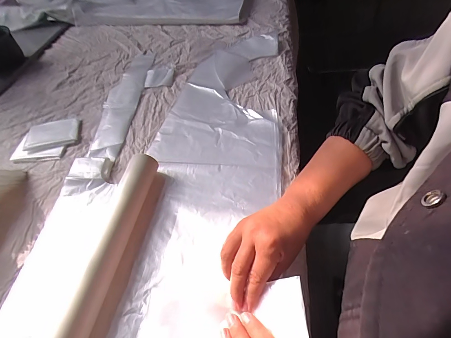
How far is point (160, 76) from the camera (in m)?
0.572
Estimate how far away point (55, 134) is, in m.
0.472
